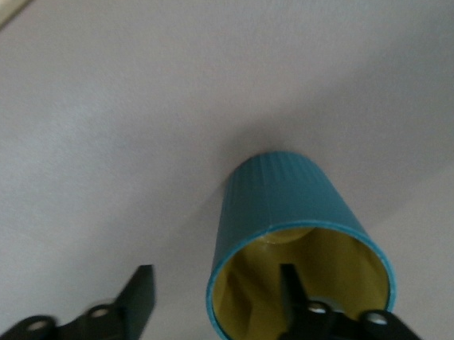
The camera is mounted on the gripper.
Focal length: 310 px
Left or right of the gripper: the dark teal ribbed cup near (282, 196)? right
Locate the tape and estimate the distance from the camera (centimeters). no tape in this image
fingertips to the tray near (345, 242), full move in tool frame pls not in view
